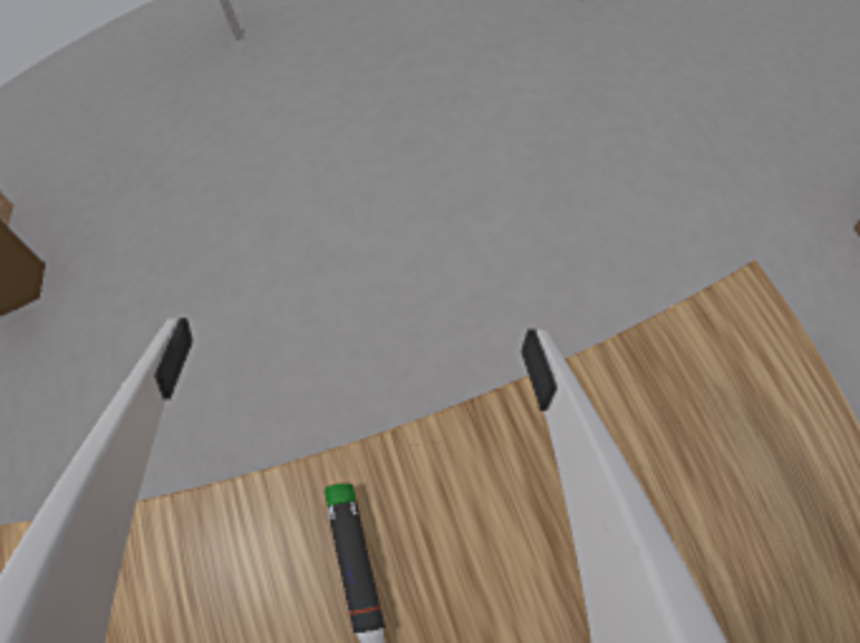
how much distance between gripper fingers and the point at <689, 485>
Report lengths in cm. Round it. Approx. 20 cm
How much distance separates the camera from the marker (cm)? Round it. Approx. 19 cm
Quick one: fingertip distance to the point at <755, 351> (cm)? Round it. Approx. 25 cm
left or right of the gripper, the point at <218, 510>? Left
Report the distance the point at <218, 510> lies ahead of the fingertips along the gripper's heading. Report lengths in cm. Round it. Approx. 3 cm
